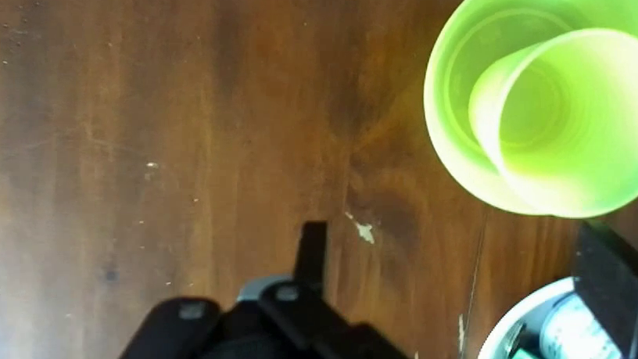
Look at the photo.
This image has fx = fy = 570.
From the camera, how far is the point at (x=528, y=299) (millimetres)? Digits only.
319

At which pixel can you see the yellow cup, and how far away, in millimetres?
(x=583, y=127), 297 millimeters

Can you tell if the point at (x=85, y=208) is closer to the camera than the point at (x=636, y=346)? Answer yes or no.
no

